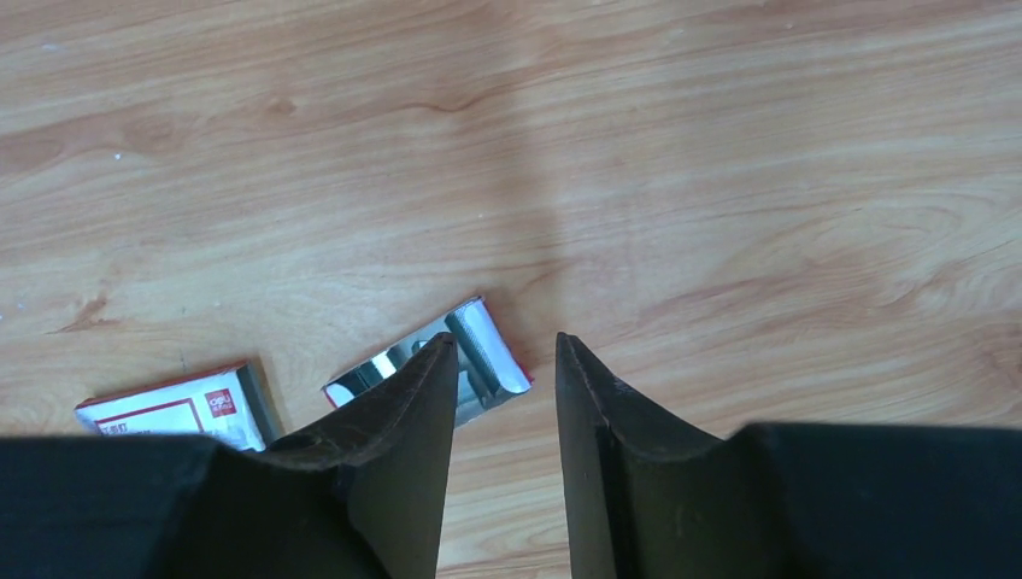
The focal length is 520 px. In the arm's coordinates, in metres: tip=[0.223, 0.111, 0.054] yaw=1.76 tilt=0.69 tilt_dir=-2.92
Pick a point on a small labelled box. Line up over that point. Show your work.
Small labelled box: at (211, 403)
Where the gripper would land: (492, 319)
Gap right in the image: about -0.106 m
Gap up in the image: about -0.031 m
Image right, in the arm's axes = (cos(yaw), sin(yaw)) = (cos(1.76), sin(1.76)) = (-0.188, 0.982)
Image up, in the arm's axes = (-sin(yaw), cos(yaw)) = (-0.982, -0.188)
Move = gap right * image right + gap up * image up = -0.106 * (-0.188, 0.982) + (-0.031) * (-0.982, -0.188) = (0.050, -0.098) m
New position = tip + move = (0.223, 0.111) + (0.050, -0.098) = (0.273, 0.013) m
Distance to move = sqrt(0.050^2 + (-0.098)^2) = 0.110 m
Already lined up (within 0.02 m)? 0.110 >= 0.02, so no
